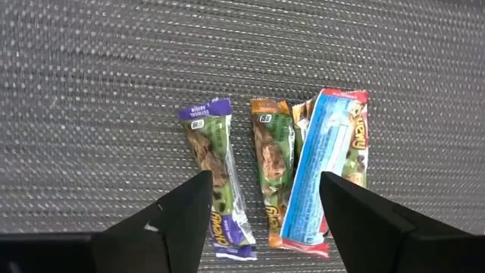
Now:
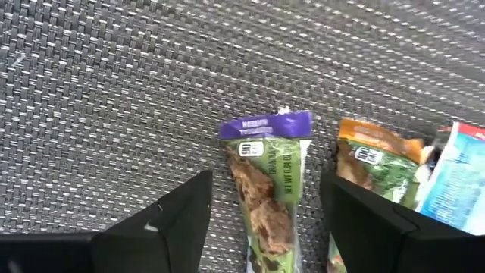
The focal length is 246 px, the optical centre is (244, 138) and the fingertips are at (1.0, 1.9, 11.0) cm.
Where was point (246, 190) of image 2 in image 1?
[197, 149]
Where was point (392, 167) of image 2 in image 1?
[277, 121]
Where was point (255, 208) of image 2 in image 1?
[203, 160]
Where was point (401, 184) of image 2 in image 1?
[288, 131]
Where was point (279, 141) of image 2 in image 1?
[213, 117]
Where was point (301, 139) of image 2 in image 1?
[226, 115]
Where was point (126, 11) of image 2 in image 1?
[108, 64]
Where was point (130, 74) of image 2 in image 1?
[116, 98]
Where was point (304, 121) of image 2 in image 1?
[226, 105]
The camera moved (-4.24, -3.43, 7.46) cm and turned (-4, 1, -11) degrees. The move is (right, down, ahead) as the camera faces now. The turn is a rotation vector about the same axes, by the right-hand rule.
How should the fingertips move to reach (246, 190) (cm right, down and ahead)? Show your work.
Match in image 1: (197, 149)
Lens distortion: small
Corrected for the turn = (197, 149) rotated by (4, -1, 11) degrees = (193, 122)
Shift in y = 122 - 190 = -68 px
Pixels from centre = 122 - 138 = -16 px
Depth = (focal length × move down - pixels from centre × move ahead) / shift = (246 × (-3.43) - (-16) × 7.46) / (-68) = (-843.78 - (-119.36)) / (-68) = -724.42 / (-68) = 10.7 cm
Right of the camera = (x - centre x) × depth / focal length = (246 - 244) × 10.7 / 246 = 0.1 cm
Down from the camera = (y - centre y) × depth / focal length = (190 - 138) × 10.7 / 246 = 2.3 cm
From the fingertips = (right, down, depth) - fingertips = (0.1, 2.3, 10.7) - (1.0, 1.9, 11.0) = (-0.9, 0.4, -0.3) cm
Would the fingertips close on that exact spot? yes
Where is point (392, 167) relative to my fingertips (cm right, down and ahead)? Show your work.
Match in image 1: (277, 121)
Lens distortion: small
Corrected for the turn = (277, 121) rotated by (4, -1, 11) degrees = (277, 110)
Shift in x = 277 - 392 = -115 px
Pixels from centre = 277 - 244 = 33 px
Depth = (focal length × move right - pixels from centre × move ahead) / shift = (246 × (-4.24) - 33 × 7.46) / (-115) = (-1043.04 - 246.18) / (-115) = -1289.22 / (-115) = 11.2 cm
Right of the camera = (x - centre x) × depth / focal length = (392 - 244) × 11.2 / 246 = 6.7 cm
Down from the camera = (y - centre y) × depth / focal length = (167 - 138) × 11.2 / 246 = 1.3 cm
From the fingertips = (right, down, depth) - fingertips = (6.7, 1.3, 11.2) - (1.0, 1.9, 11.0) = (5.7, -0.6, 0.2) cm
Would the fingertips close on that exact spot? no
